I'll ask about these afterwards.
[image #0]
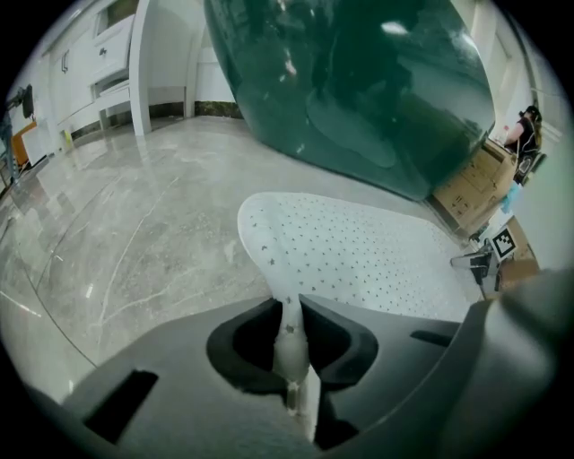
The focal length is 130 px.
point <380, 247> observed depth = 19.6 cm
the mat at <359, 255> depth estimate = 17.2 cm
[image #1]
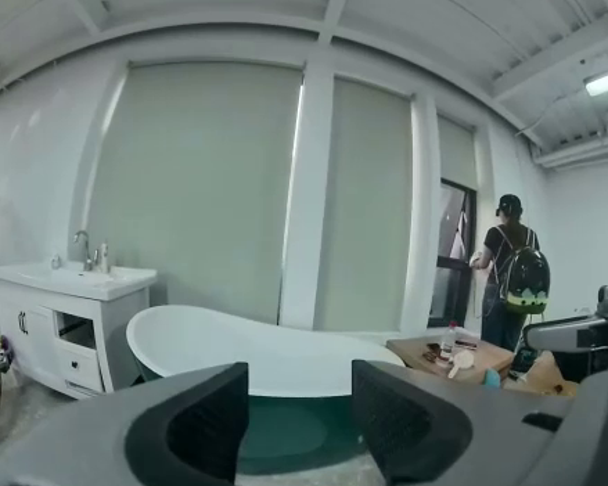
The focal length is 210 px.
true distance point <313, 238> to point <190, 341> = 95.0 cm
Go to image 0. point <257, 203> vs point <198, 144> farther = point <198, 144>
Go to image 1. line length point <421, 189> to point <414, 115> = 74.2 cm
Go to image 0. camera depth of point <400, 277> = 16.5 cm
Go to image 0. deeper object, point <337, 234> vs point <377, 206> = point <377, 206>
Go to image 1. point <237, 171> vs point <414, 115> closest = point <237, 171>
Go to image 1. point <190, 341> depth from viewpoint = 96.9 cm
